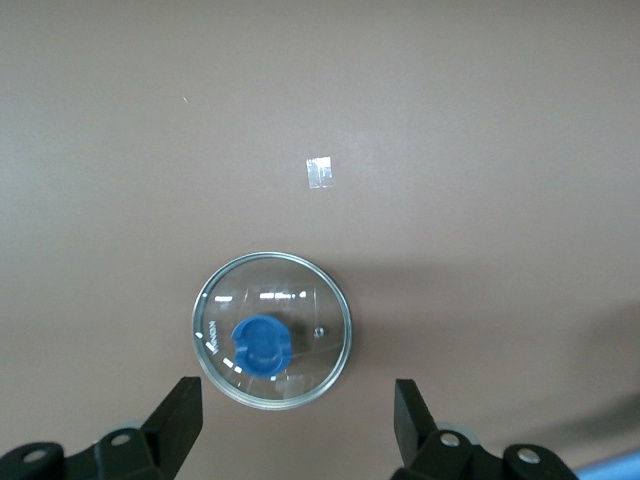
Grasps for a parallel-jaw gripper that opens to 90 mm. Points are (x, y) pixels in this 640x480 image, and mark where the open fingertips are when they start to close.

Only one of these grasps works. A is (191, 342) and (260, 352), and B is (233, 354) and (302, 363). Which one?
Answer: B

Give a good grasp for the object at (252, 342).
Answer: [[233, 315], [302, 357]]

